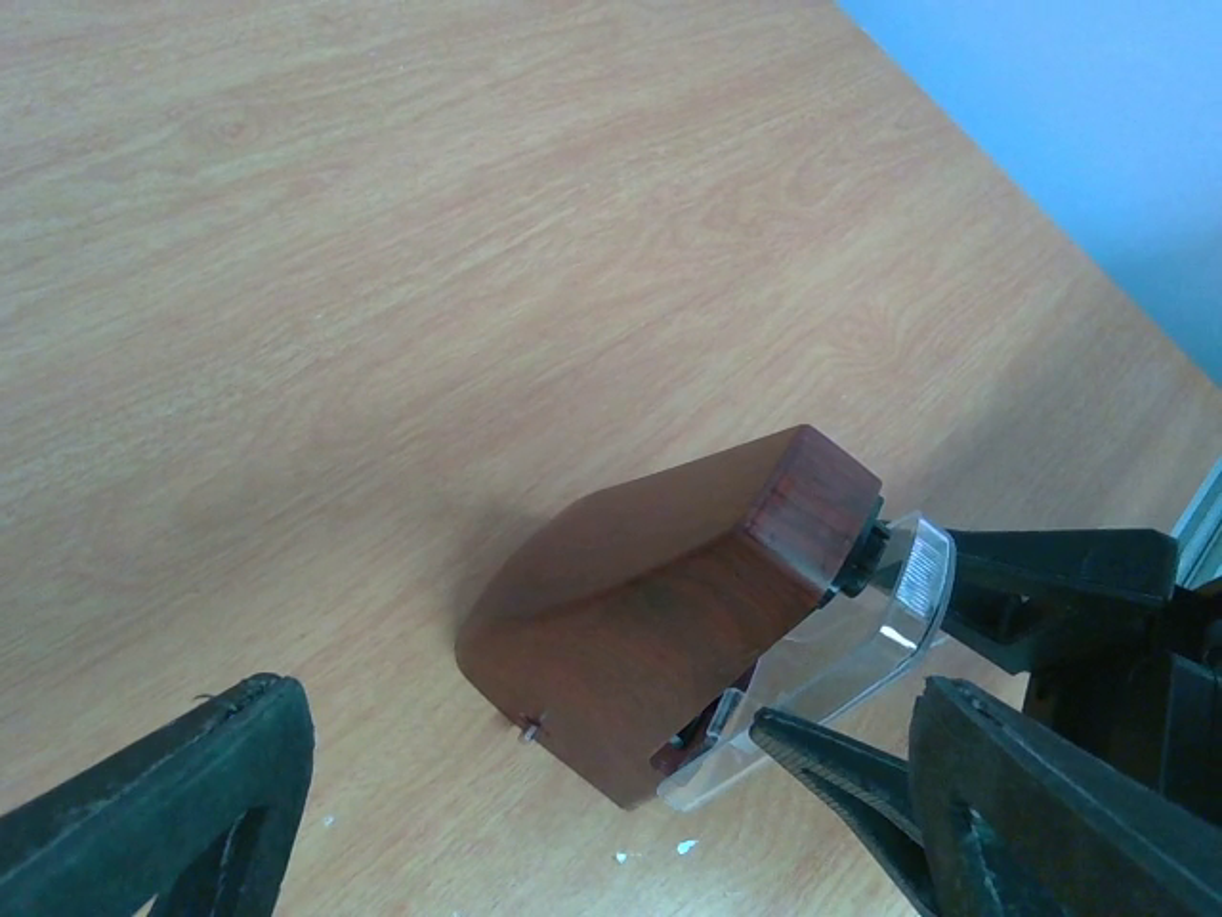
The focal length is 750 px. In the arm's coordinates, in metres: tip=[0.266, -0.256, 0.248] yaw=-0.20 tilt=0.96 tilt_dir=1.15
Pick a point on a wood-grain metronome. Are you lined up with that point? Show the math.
Wood-grain metronome: at (638, 606)
Where the gripper would land if lowered vertically: (433, 794)
Error right in the image ~ 0.037 m
Error up in the image ~ 0.042 m
Image right, in the arm's axes = (cos(yaw), sin(yaw)) = (cos(-0.20), sin(-0.20)) = (0.980, -0.199)
Image up, in the arm's axes = (-sin(yaw), cos(yaw)) = (0.199, 0.980)
Move = error right * image right + error up * image up = 0.037 * (0.980, -0.199) + 0.042 * (0.199, 0.980) = (0.045, 0.034) m
Goal = tip + move = (0.266, -0.256) + (0.045, 0.034) = (0.311, -0.222) m
Distance to move = sqrt(0.045**2 + 0.034**2) = 0.056 m
Lined up (within 0.02 m)? 0.056 >= 0.02, so no
